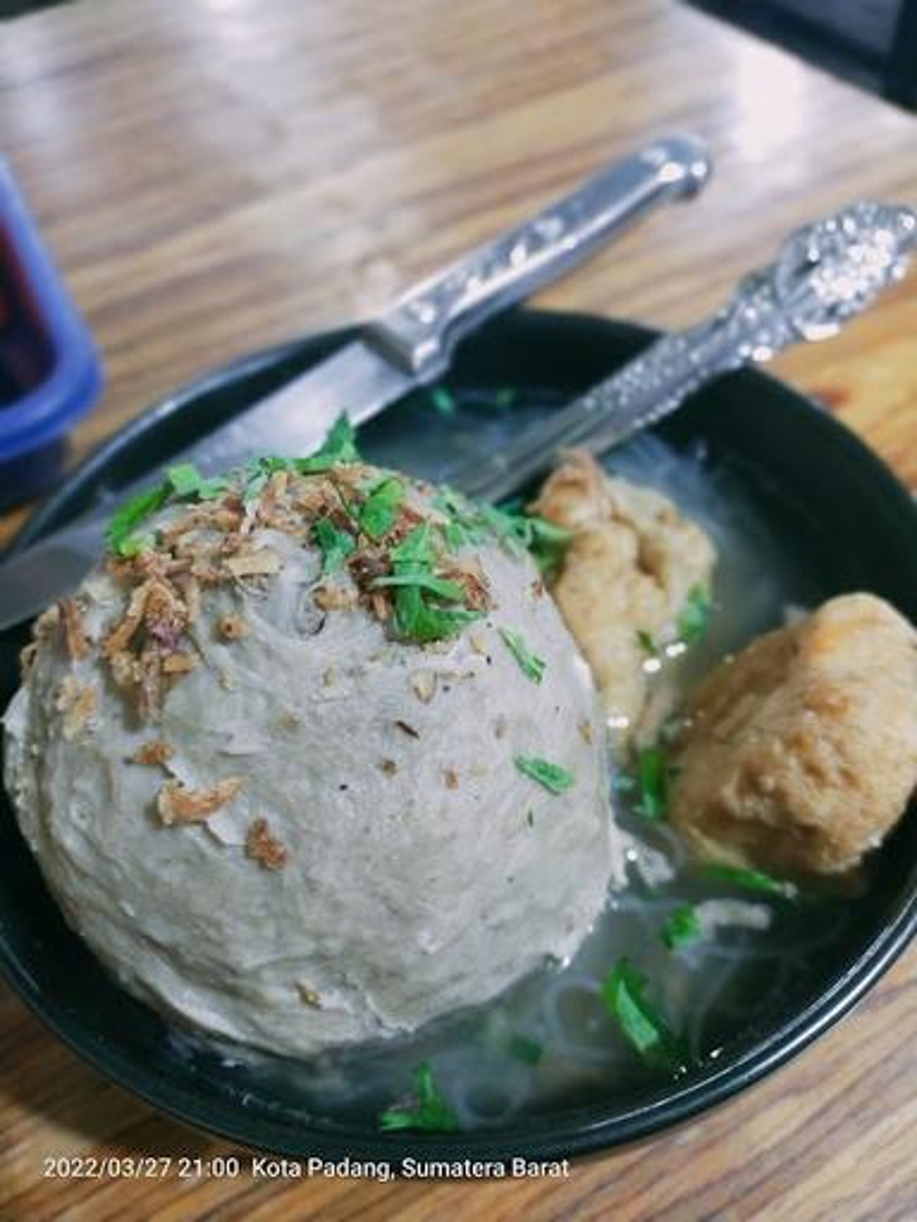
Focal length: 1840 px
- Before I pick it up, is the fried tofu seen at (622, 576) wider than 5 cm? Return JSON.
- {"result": false}
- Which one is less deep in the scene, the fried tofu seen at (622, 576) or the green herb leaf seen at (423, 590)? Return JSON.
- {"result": "green herb leaf"}
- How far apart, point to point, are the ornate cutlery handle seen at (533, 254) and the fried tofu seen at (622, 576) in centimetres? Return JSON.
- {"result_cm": 8.8}
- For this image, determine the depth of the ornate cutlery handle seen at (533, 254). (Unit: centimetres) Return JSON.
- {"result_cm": 41.7}
